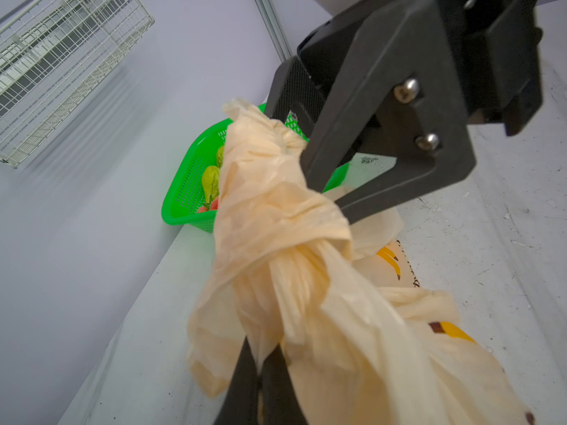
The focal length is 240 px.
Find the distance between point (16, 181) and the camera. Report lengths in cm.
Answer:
Approximately 34.9 cm.
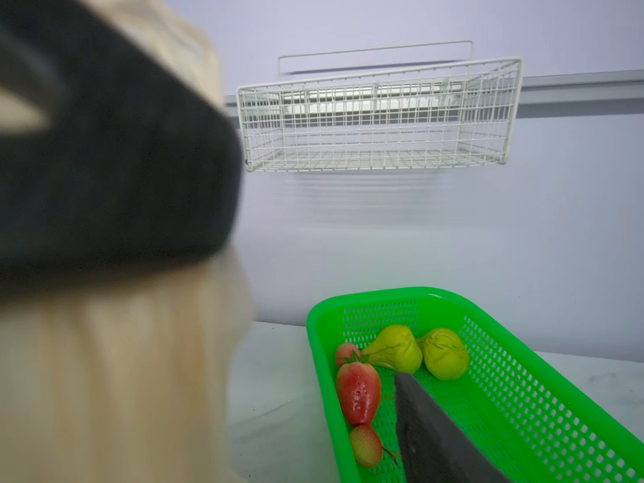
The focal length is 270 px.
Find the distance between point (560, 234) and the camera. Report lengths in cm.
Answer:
Approximately 44.4 cm.
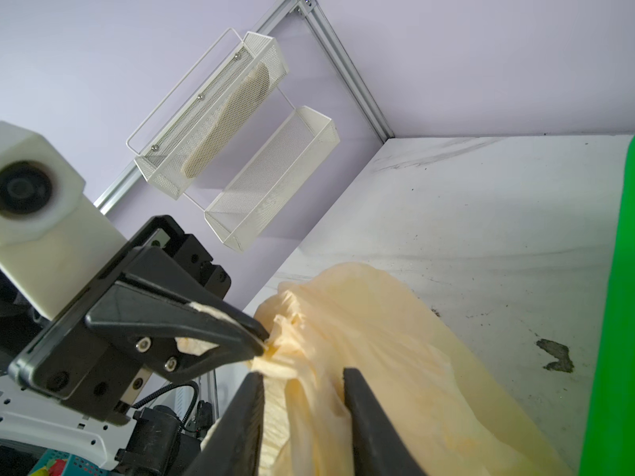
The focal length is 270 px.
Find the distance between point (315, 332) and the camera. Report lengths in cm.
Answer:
Approximately 11.4 cm.
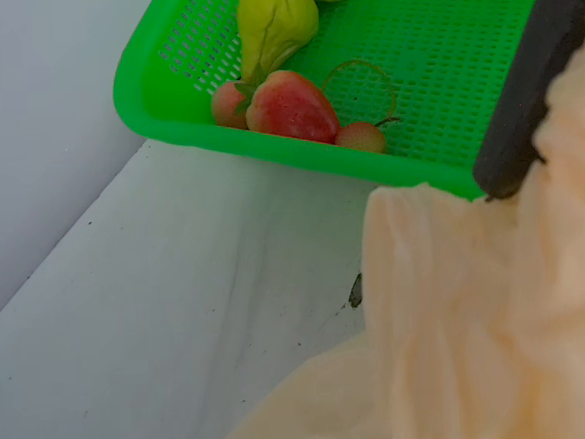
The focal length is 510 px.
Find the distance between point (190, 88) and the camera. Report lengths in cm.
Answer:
Approximately 45.1 cm.
